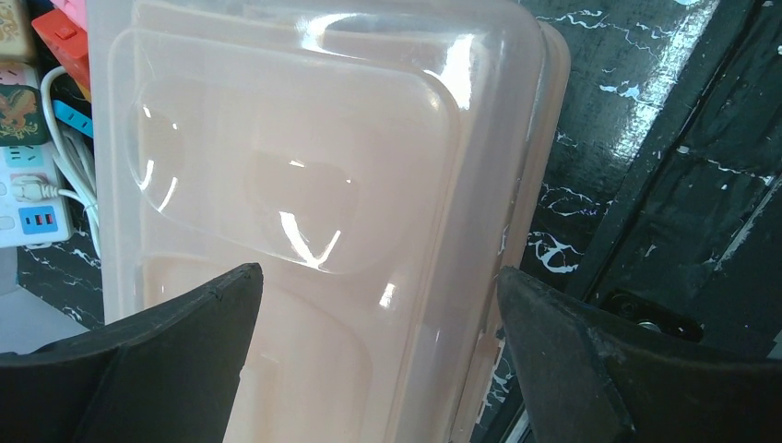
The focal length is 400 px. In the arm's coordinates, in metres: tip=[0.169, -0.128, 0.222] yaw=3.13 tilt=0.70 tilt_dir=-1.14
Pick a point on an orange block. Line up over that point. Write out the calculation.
Orange block: at (64, 36)
Where the gripper would land: (462, 187)
Offset right in the picture ≈ -0.334 m
Offset up in the picture ≈ 0.124 m
Picture right, in the arm's axes = (cos(yaw), sin(yaw)) = (cos(3.13), sin(3.13)) = (-1.000, 0.012)
Picture up, in the arm's axes = (-sin(yaw), cos(yaw)) = (-0.012, -1.000)
Move = offset right · picture right + offset up · picture up = -0.334 · (-1.000, 0.012) + 0.124 · (-0.012, -1.000) = (0.333, -0.128) m
Target = tip + move = (0.169, -0.128) + (0.333, -0.128) = (0.502, -0.256) m
Length of the move = √(0.333² + (-0.128)²) = 0.357 m
Lined up before moving (within 0.02 m)? 0.357 ≥ 0.02, so no
